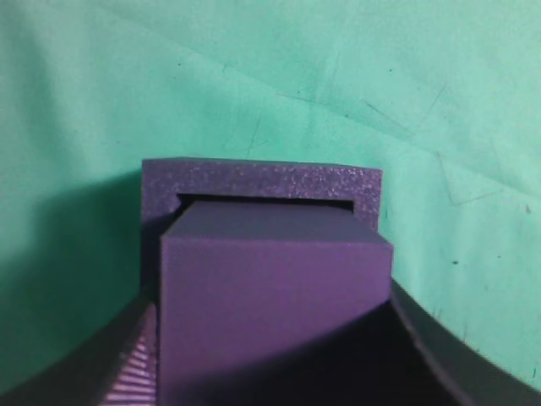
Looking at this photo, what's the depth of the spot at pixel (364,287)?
0.092 meters.
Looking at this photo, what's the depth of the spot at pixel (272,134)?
0.231 meters.
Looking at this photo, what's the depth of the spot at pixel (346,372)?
0.094 meters.
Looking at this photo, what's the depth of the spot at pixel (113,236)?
0.228 meters.
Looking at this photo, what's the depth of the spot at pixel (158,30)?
0.227 meters.
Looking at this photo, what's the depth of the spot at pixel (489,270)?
0.249 meters.
